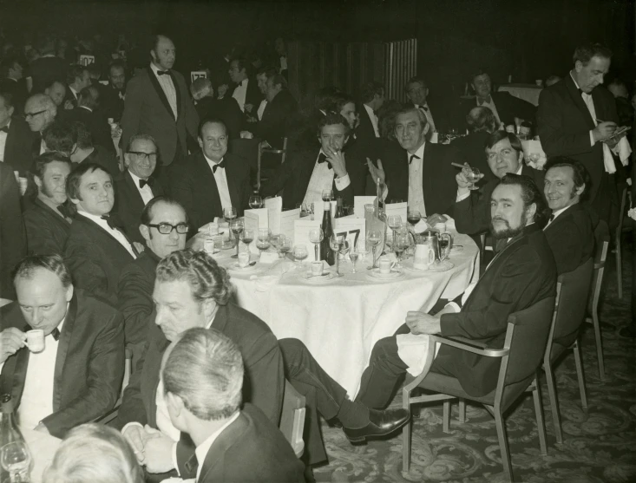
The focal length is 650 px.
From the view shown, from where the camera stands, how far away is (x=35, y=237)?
12.8ft

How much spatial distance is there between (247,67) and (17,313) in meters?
7.65

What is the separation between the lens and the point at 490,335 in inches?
123

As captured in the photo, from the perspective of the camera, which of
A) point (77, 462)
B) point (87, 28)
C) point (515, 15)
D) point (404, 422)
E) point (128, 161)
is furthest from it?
point (87, 28)

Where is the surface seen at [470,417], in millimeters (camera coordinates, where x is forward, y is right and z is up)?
(3811, 898, -1036)

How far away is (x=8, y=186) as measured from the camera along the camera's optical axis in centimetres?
376

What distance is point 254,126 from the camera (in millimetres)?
9062

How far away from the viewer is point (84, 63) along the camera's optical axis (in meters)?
12.0

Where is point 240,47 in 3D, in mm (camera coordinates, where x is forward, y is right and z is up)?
(11055, -1317, 3316)

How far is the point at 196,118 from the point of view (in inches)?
269

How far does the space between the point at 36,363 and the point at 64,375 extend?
128 mm

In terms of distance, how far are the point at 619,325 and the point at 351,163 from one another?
2506 millimetres

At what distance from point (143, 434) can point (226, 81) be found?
9300 millimetres

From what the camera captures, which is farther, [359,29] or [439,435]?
[359,29]

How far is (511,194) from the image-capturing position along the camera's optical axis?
3.40 metres

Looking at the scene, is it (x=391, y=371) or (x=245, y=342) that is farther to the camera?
(x=391, y=371)

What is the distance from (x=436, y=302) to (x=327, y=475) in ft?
3.96

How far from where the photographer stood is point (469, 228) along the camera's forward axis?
446cm

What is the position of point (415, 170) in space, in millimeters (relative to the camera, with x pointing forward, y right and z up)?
(5457, 818, 599)

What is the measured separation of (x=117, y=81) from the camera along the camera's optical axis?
10.1 metres

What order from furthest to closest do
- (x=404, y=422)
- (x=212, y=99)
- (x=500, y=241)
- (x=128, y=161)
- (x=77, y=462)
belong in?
(x=212, y=99) > (x=128, y=161) > (x=500, y=241) > (x=404, y=422) > (x=77, y=462)

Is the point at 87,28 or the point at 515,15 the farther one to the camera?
the point at 87,28

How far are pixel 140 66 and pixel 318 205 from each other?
7.28 m
